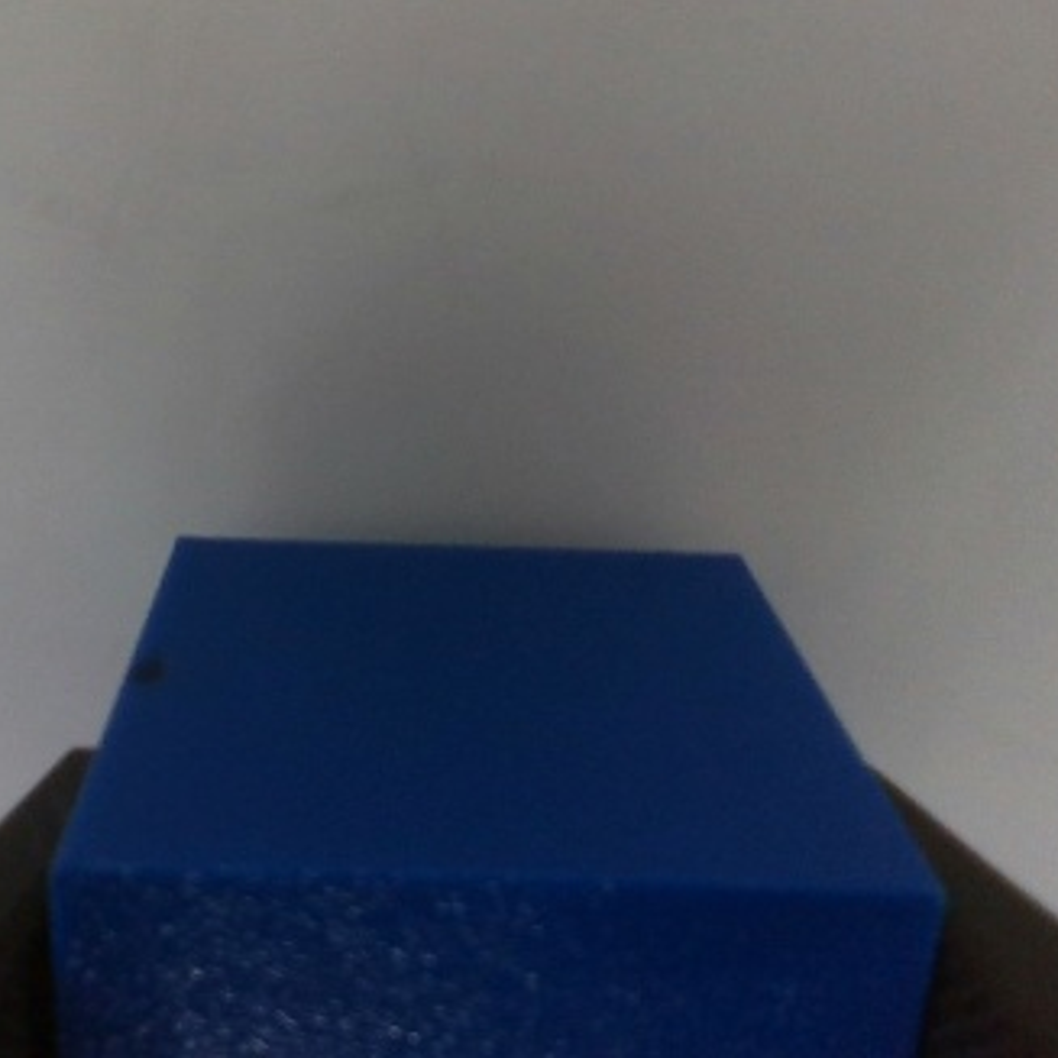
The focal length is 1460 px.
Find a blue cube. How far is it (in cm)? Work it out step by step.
Location: (486, 820)
Edges: (79, 799), (884, 799)
Size in pixels = 884 - 79 = 805 px
Actual size ≈ 5.4 cm
Depth = focal length × actual size / size in pixels = 1460 × 5.4 / 805 = 9.8 cm
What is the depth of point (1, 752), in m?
0.155
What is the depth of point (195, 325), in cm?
13.6
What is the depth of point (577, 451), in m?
0.141
